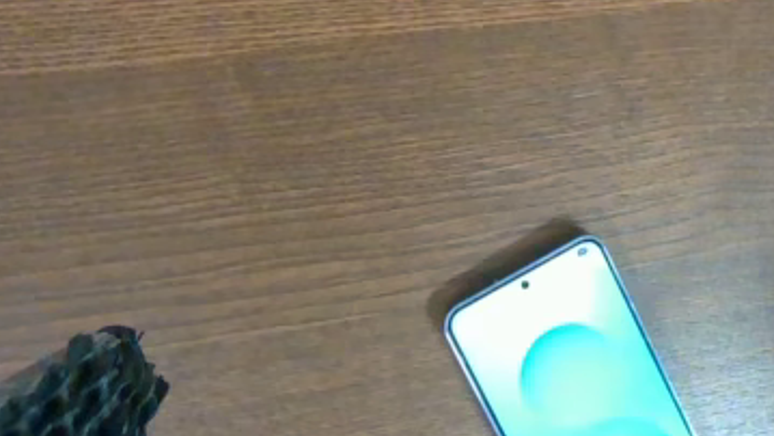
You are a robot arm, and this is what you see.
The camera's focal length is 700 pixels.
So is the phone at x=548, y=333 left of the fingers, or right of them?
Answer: Right
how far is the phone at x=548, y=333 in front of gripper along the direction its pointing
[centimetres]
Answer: 13.6cm
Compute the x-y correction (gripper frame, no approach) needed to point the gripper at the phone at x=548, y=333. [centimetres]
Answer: 2.5cm to the right, 12.3cm down
